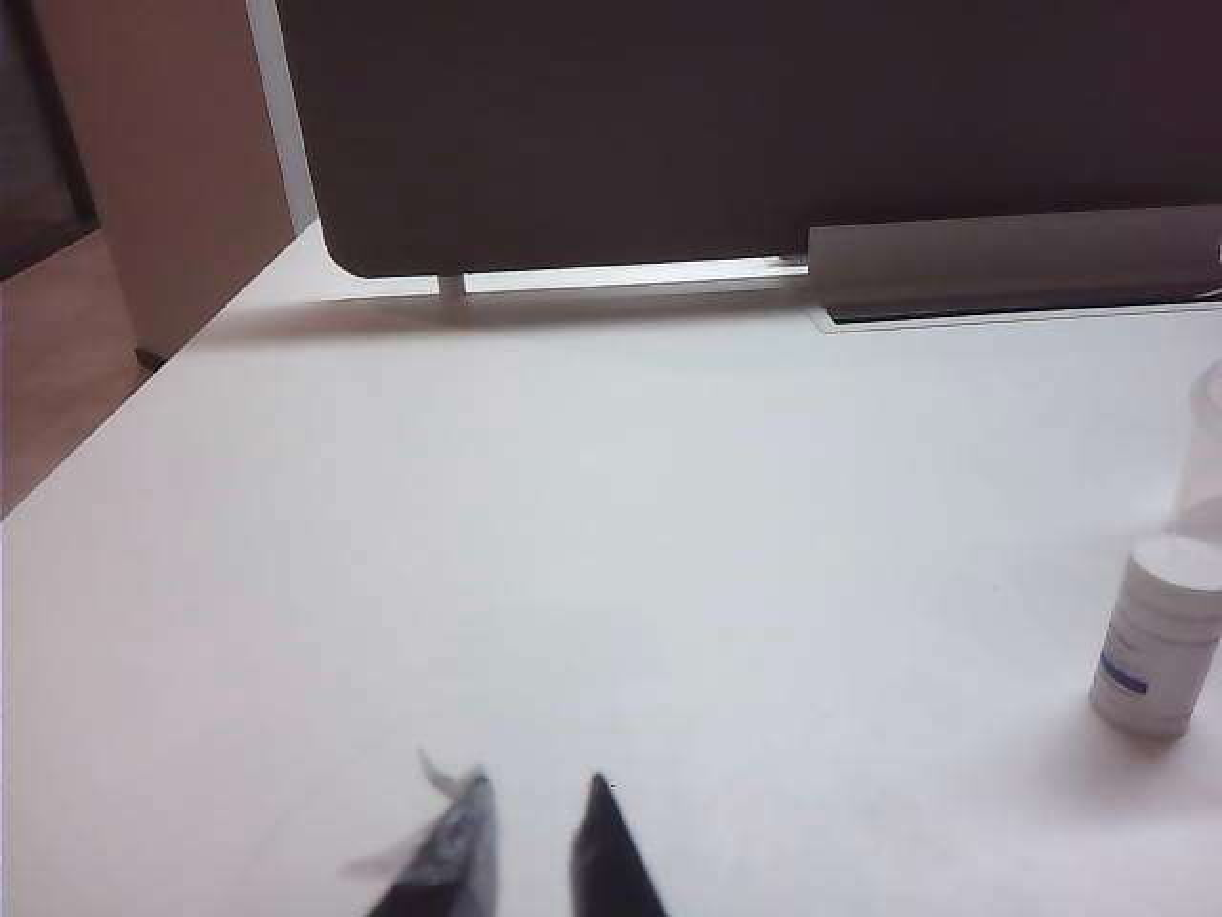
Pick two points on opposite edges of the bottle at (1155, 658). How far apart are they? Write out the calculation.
True size ≈ 6.9 cm
Edge pixels: (1134, 730), (1192, 540)
Size in pixels = √((1192 - 1134)² + (730 - 540)²) = 199 px
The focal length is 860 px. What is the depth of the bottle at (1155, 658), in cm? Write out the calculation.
Depth = focal length × true size / size in pixels = 860 × 6.9 / 199 = 29.8 cm
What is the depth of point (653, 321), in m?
0.711
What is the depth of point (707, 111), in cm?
69.5
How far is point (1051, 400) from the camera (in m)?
0.552
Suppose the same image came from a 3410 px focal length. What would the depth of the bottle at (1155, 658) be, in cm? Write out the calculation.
Depth = focal length × true size / size in pixels = 3410 × 6.9 / 199 = 118.2 cm
